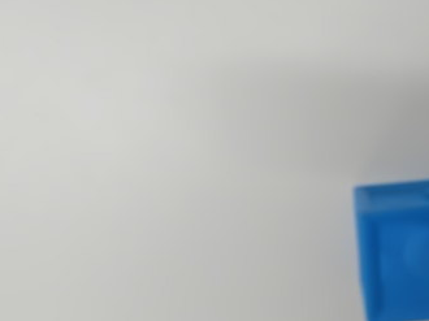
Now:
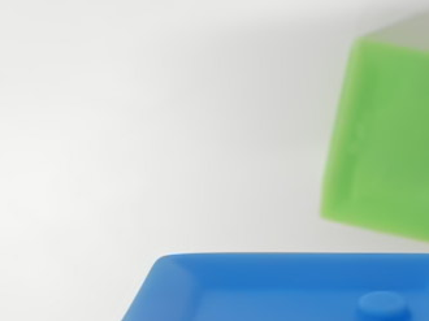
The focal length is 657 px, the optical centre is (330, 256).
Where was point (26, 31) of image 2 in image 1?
out of view
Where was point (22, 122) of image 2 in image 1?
out of view
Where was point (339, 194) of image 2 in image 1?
out of view
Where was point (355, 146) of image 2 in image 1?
out of view
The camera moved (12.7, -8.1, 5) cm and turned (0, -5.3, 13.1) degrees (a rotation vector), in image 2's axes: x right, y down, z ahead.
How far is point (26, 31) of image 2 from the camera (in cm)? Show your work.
In image 1: out of view, so can't triangulate
Estimated depth ≈ 23.7 cm
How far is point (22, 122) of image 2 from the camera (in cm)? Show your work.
In image 1: out of view, so can't triangulate
Estimated depth ≈ 24.6 cm
